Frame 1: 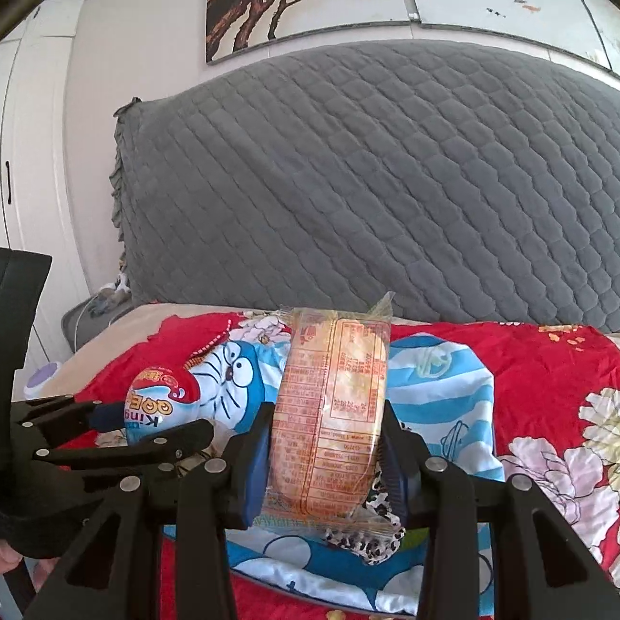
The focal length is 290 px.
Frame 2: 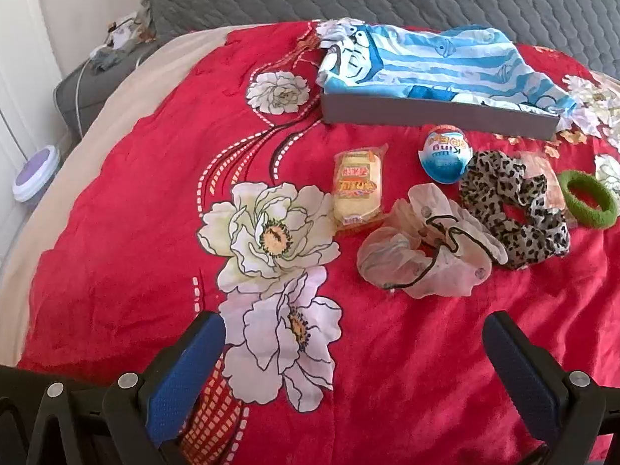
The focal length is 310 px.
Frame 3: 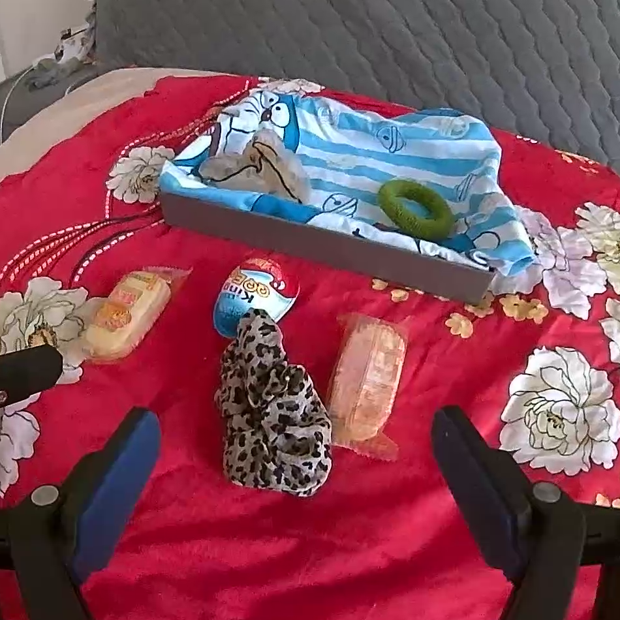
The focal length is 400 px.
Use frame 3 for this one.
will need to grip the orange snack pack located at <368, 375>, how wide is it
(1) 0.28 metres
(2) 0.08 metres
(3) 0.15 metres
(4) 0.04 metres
4
